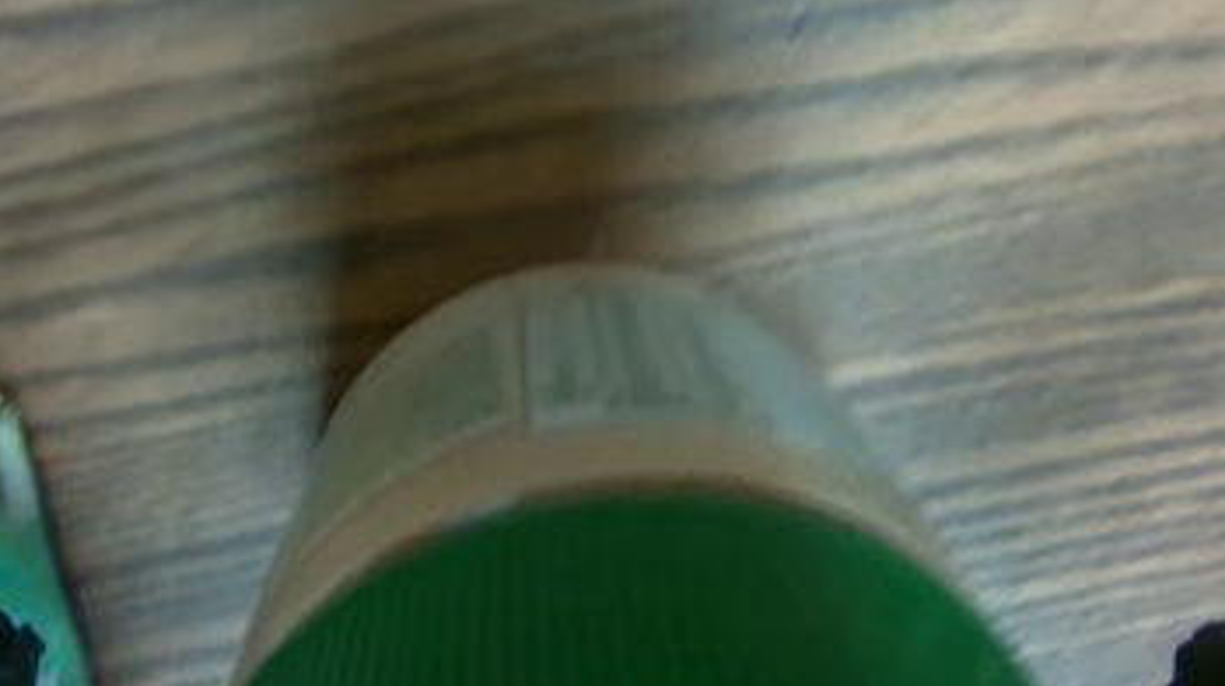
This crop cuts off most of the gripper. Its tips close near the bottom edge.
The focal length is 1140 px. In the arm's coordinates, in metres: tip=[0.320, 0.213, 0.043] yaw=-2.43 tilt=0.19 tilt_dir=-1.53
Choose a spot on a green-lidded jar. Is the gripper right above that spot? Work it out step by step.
Green-lidded jar: at (624, 673)
Spot straight below the gripper: (579, 433)
Error right in the picture ≈ -0.003 m
Error up in the picture ≈ 0.017 m, after correcting for the viewing angle (in raw pixels, the point is below the landing spot)
Picture right, in the arm's axes = (cos(yaw), sin(yaw)) = (cos(-2.43), sin(-2.43)) = (-0.757, -0.653)
Picture up, in the arm's axes = (-sin(yaw), cos(yaw)) = (0.653, -0.757)
Move = error right × picture right + error up × picture up = -0.003 × (-0.757, -0.653) + 0.017 × (0.653, -0.757) = (0.013, -0.011) m
Goal = tip + move = (0.320, 0.213) + (0.013, -0.011) = (0.333, 0.202) m
Length of the move = √(0.013² + (-0.011)²) = 0.017 m
Lined up (within 0.02 m)? 0.017 < 0.02, so yes
